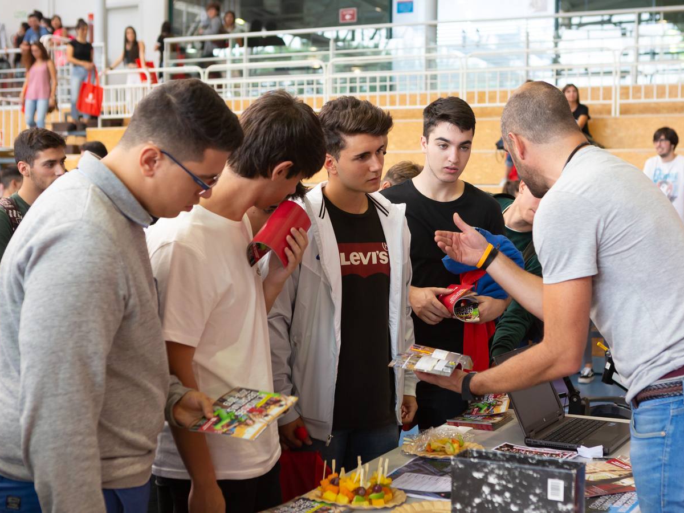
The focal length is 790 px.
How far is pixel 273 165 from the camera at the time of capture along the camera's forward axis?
1.93 m

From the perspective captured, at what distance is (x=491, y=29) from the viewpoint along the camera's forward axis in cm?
1224

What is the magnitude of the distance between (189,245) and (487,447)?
45.4 inches

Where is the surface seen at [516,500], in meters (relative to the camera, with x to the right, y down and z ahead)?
(0.33, 0.46, 1.47)

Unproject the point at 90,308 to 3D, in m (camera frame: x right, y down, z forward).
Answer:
(-0.42, 0.09, 1.34)

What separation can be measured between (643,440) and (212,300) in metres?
1.05

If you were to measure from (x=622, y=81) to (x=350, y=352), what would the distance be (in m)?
9.91

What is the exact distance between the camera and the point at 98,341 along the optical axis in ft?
4.43

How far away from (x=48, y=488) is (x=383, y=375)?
4.54 ft

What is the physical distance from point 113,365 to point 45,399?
0.16 metres

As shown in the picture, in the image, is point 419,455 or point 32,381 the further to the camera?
point 419,455

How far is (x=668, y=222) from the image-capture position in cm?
185

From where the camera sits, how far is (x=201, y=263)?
1794 mm

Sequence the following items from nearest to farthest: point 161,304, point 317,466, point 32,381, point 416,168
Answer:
point 32,381 < point 161,304 < point 317,466 < point 416,168

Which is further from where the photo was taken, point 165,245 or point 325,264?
point 325,264

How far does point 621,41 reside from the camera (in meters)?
11.5

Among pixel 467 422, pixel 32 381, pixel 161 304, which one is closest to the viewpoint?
pixel 32 381

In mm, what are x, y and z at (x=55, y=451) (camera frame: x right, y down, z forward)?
(-477, 325, 1324)

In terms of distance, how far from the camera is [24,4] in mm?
16037

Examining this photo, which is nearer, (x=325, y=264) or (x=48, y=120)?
(x=325, y=264)

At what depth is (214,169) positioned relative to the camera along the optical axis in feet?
5.14

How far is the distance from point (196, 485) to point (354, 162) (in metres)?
1.18

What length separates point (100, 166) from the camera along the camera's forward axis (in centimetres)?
147
